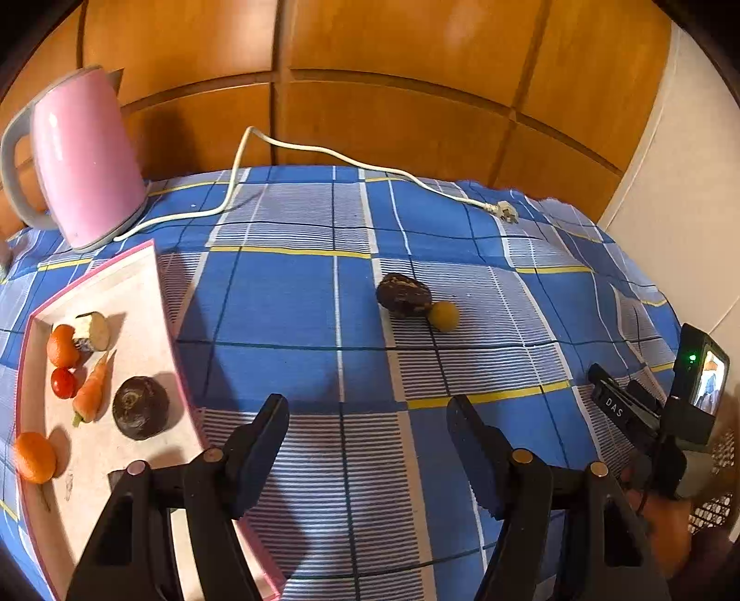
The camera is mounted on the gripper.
depth to the surface at (271, 527) ... 0.123 m
the surface at (379, 218)/the surface at (534, 304) closer to camera ... the surface at (534, 304)
the surface at (533, 221) depth estimate ... 0.406 m
the surface at (426, 491) distance from lens ... 0.150 m
the surface at (408, 555) camera range ... 0.122 m
d(the surface at (379, 218), the surface at (534, 304)) ... 0.205 m
depth at the surface at (214, 231) ... 0.266 m
